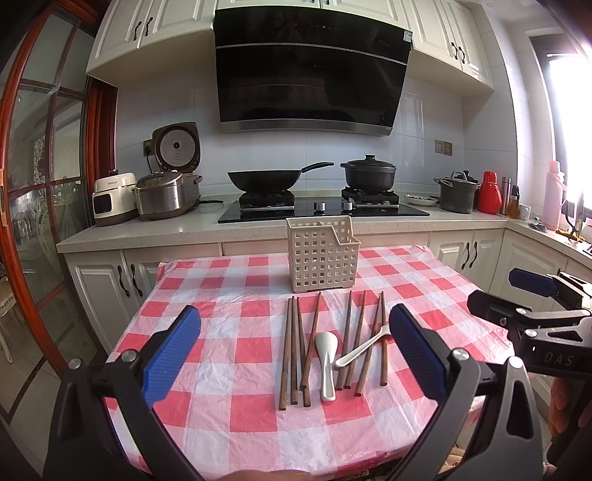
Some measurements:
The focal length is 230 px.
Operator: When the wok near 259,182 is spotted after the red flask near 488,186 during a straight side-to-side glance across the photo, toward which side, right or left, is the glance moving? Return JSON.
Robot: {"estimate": "left"}
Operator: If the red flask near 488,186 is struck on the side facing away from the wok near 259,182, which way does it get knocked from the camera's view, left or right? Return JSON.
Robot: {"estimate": "left"}
